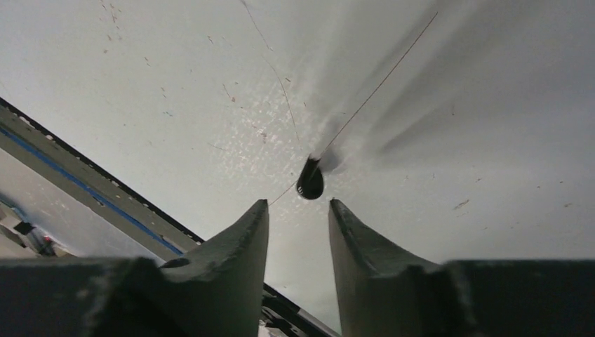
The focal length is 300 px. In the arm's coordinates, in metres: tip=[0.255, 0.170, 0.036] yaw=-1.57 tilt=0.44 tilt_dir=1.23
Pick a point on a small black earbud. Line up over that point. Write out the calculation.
Small black earbud: at (311, 180)
Where the gripper would land: (317, 173)
Error right in the image ≈ -0.003 m
Error up in the image ≈ -0.005 m
Image right, in the arm's axes = (cos(yaw), sin(yaw)) = (cos(-1.57), sin(-1.57)) = (0.001, -1.000)
Image up, in the arm's axes = (-sin(yaw), cos(yaw)) = (1.000, 0.001)
Move = error right × image right + error up × image up = -0.003 × (0.001, -1.000) + (-0.005) × (1.000, 0.001) = (-0.005, 0.003) m
New position = tip + move = (0.255, 0.170) + (-0.005, 0.003) = (0.250, 0.173) m
Length of the move = √((-0.005)² + 0.003²) = 0.006 m
Lined up already (within 0.02 m)? 0.006 < 0.02, so yes
